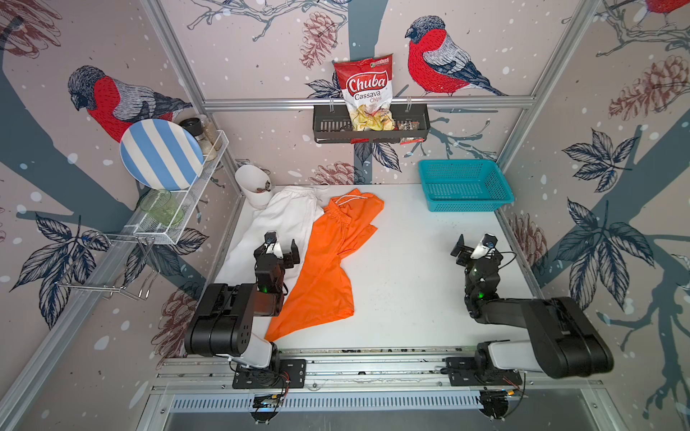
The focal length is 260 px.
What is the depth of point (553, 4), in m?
0.748
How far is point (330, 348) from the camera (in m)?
0.817
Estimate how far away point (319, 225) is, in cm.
102.1
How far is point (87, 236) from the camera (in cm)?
57.4
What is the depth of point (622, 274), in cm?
66.9
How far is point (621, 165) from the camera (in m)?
0.665
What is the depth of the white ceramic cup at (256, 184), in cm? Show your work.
Actual span: about 19.7 cm
Opposite edges: (244, 164), (267, 205)
Span in the image = sqrt((267 - 244)^2 + (205 - 164)^2) = 47 px
Distance from the camera = focal length * actual span / span in the image = 260 * 19.7 / 47 = 109.0 cm
